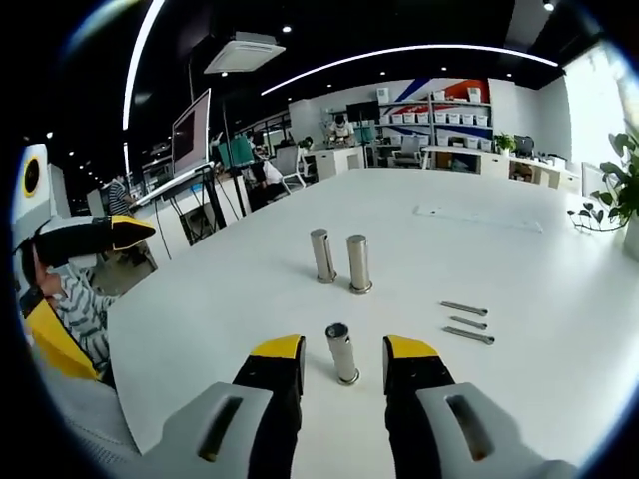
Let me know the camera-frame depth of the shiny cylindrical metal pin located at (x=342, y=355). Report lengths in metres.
Approximately 0.119 m.
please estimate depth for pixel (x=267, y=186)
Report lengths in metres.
Approximately 2.242 m.
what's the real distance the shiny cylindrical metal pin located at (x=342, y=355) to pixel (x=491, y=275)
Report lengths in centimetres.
Somewhere around 21.7 cm.
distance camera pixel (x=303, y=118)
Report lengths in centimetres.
Depth: 510.4 cm.
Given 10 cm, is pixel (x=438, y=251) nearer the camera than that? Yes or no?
No.
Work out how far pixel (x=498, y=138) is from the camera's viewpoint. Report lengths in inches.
It's roughly 79.4 in from the lens.
